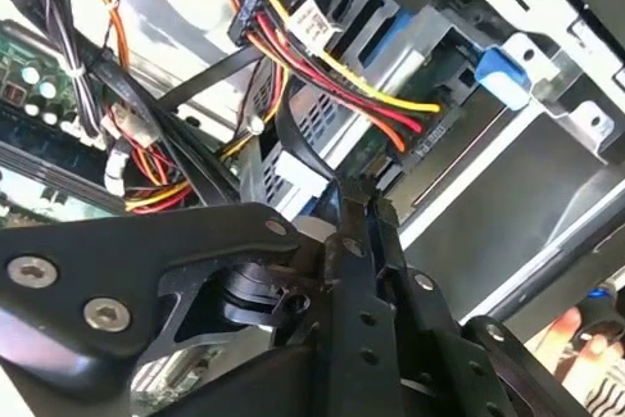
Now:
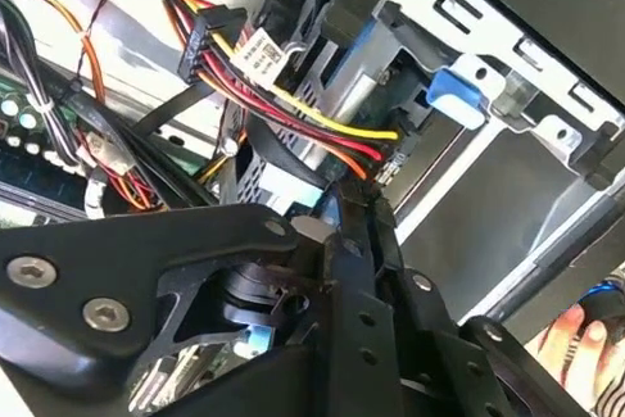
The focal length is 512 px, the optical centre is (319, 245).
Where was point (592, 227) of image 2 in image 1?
[616, 214]
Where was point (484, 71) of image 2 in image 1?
[532, 52]
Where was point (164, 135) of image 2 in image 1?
[181, 115]
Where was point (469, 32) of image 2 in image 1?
[528, 9]
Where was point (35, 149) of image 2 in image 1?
[52, 119]
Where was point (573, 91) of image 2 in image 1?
[615, 77]
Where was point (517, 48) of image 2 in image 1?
[570, 29]
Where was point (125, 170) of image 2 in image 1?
[149, 142]
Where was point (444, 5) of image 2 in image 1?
out of view
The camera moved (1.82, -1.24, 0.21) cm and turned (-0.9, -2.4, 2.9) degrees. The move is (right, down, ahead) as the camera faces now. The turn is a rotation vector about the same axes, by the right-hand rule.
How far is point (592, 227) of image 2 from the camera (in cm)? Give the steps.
Same point in image 1: (616, 214)
Lens distortion: small
Without the rotation = (616, 214) rotated by (0.9, 2.4, -2.9) degrees = (644, 189)
Disparity in x = 644 − 592 = 52 px
Pixels from centre = 644 − 319 = 325 px
Depth = (focal length × move right − pixels from centre × move ahead) / disparity = (512 × 1.82 − 325 × 0.21) / 52 = (931.84 − 68.25) / 52 = 863.59 / 52 = 16.6 cm
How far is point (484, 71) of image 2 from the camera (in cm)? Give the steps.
Same point in image 1: (532, 52)
Lens distortion: small
Without the rotation = (532, 52) rotated by (0.9, 2.4, -2.9) degrees = (548, 28)
Disparity in x = 548 − 484 = 64 px
Pixels from centre = 548 − 319 = 229 px
Depth = (focal length × move right − pixels from centre × move ahead) / disparity = (512 × 1.82 − 229 × 0.21) / 64 = (931.84 − 48.09) / 64 = 883.75 / 64 = 13.8 cm
